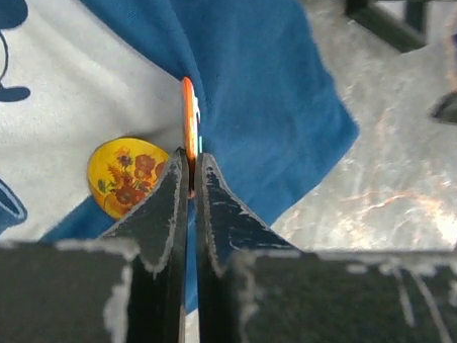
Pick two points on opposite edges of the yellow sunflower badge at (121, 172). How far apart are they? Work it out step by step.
True span ≈ 3.5 cm
Edges: (93, 197), (154, 145)
Span in pixels = √((154 - 93)² + (197 - 145)²) = 80 px
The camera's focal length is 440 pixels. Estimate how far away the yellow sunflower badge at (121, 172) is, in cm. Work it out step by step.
Depth = focal length · true span / span in pixels = 440 · 3.5 / 80 = 19.2 cm
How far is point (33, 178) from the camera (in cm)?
18.5
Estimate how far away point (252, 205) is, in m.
0.250
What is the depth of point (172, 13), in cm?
20.5
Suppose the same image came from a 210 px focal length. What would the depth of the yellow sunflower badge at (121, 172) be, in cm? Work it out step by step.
Depth = focal length · true span / span in pixels = 210 · 3.5 / 80 = 9.2 cm
